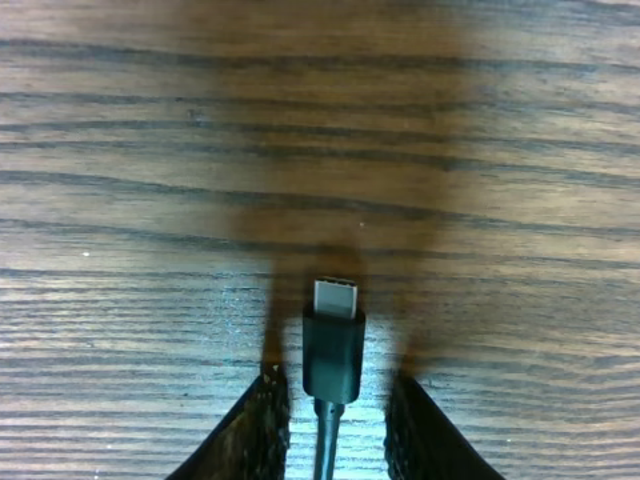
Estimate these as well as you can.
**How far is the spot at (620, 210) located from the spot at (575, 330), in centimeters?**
Approximately 2.7cm.

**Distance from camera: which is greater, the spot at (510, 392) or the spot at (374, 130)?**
The spot at (510, 392).

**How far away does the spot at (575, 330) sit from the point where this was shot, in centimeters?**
Approximately 8.7cm.

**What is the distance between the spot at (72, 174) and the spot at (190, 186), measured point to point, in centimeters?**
Approximately 2.1cm.

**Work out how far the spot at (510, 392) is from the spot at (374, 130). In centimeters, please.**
Approximately 6.7cm.

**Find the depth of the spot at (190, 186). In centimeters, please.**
Approximately 7.8cm.

